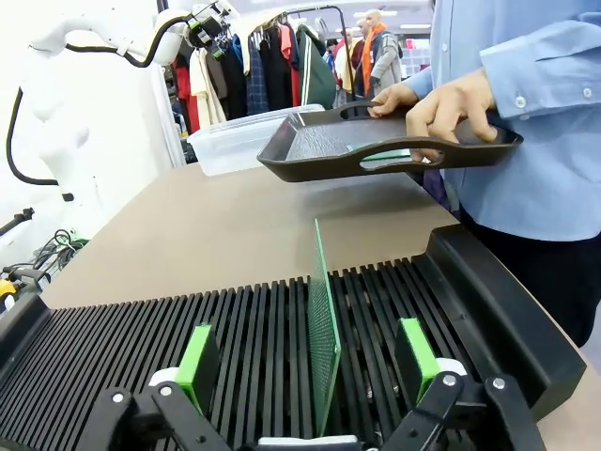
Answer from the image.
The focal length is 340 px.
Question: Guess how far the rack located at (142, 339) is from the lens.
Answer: 257 mm

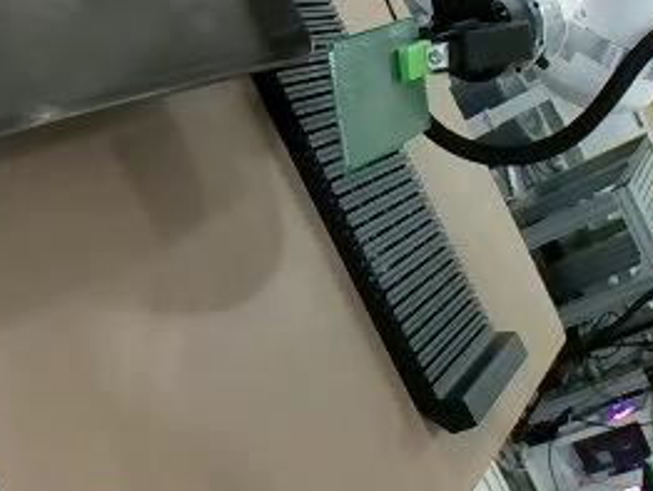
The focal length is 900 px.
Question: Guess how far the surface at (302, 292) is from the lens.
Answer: 737 mm

